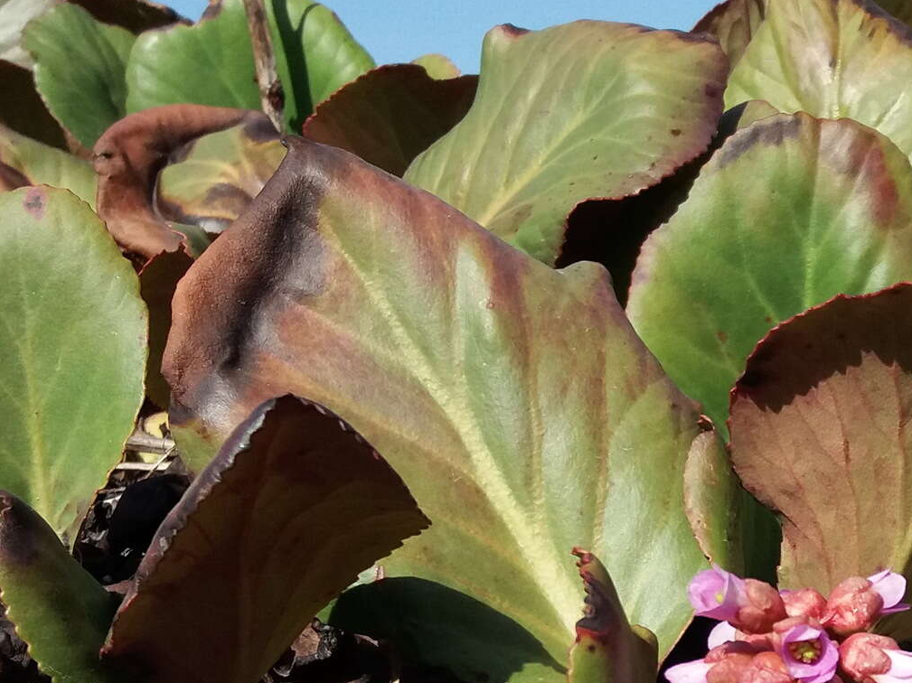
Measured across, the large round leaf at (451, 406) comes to 10.0 cm.
